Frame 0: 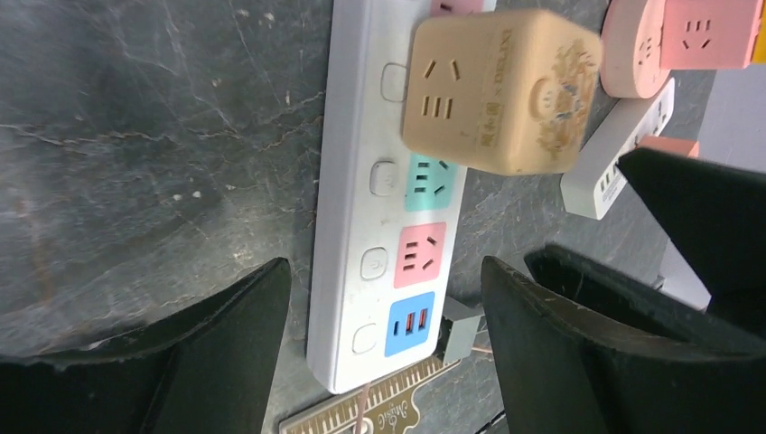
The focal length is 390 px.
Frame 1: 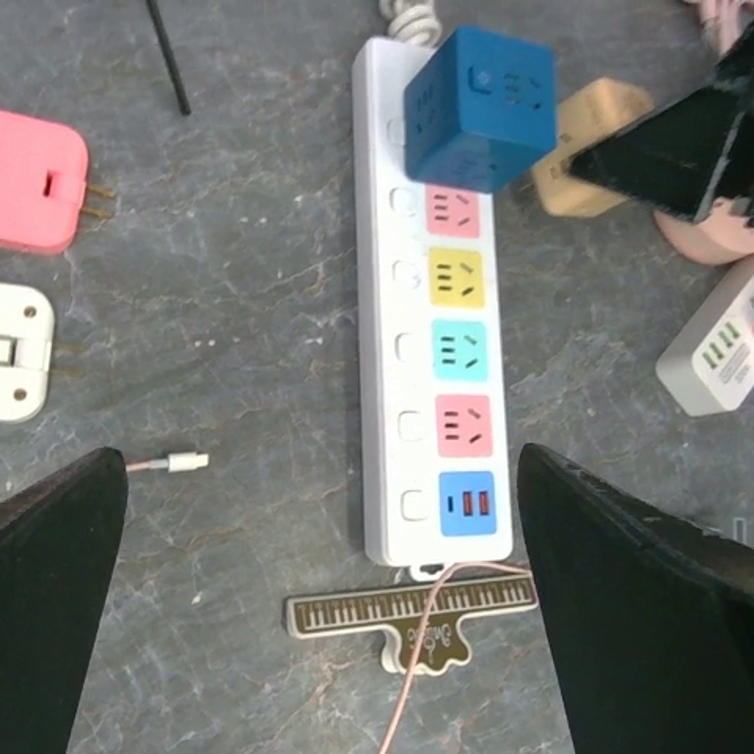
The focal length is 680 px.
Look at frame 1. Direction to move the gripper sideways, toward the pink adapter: left.
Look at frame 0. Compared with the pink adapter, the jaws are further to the left in the image.
